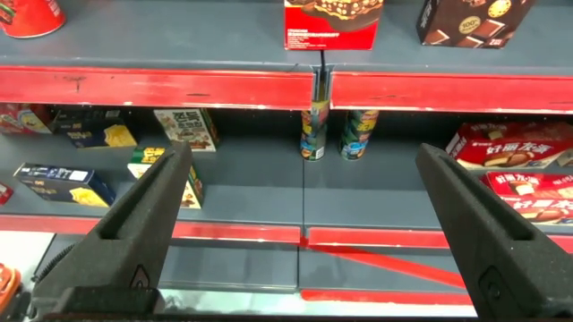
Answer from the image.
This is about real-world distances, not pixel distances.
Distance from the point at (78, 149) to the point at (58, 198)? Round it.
The point at (78, 149) lies at a distance from the point at (58, 198) of about 16 cm.
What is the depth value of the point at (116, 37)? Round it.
The point at (116, 37) appears at a camera distance of 35 cm.
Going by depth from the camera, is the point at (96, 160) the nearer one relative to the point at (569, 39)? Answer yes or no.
no
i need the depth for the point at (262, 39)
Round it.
Seen from the camera, the point at (262, 39) lies at a depth of 35 cm.
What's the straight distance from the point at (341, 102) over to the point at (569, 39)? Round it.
The distance from the point at (341, 102) to the point at (569, 39) is 29 cm.
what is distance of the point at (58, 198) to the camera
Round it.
The point at (58, 198) is at a depth of 68 cm.
